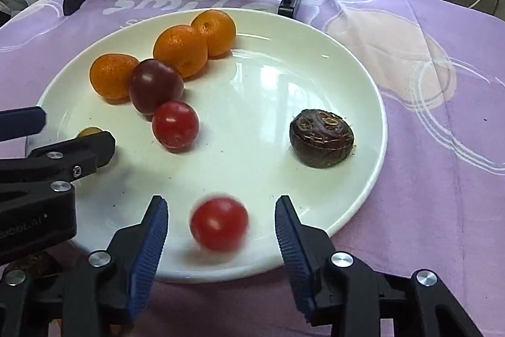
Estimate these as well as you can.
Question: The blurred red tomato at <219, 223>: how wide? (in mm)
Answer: Roughly 29 millimeters.

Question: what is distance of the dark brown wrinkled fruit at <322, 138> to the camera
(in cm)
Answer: The depth is 16.8 centimeters.

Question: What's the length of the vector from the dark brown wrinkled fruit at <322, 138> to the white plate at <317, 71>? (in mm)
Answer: Roughly 88 millimeters.

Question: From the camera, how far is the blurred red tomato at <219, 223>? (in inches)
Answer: Roughly 5.3 inches.

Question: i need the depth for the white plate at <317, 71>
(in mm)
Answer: The camera is 235 millimeters from the white plate at <317, 71>.

